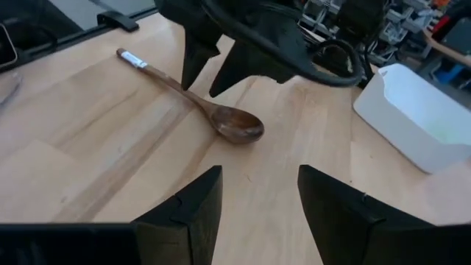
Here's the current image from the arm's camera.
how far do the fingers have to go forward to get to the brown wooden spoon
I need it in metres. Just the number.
0.185
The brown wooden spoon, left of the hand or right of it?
left
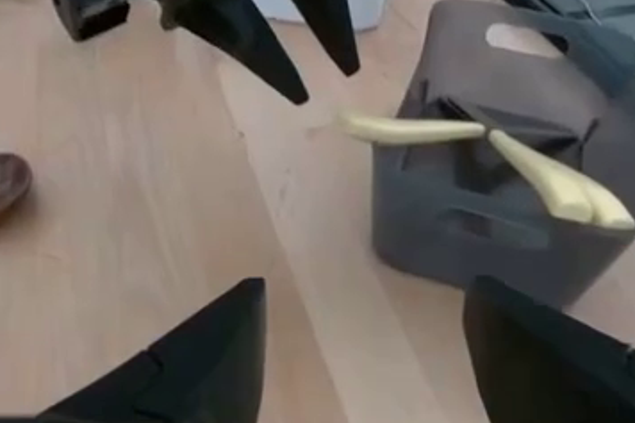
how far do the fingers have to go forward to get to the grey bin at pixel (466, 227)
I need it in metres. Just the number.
0.174
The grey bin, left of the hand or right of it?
right
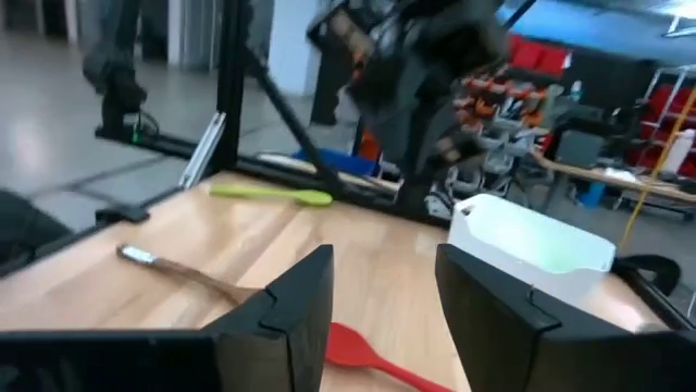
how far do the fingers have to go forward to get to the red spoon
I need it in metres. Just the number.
0.142
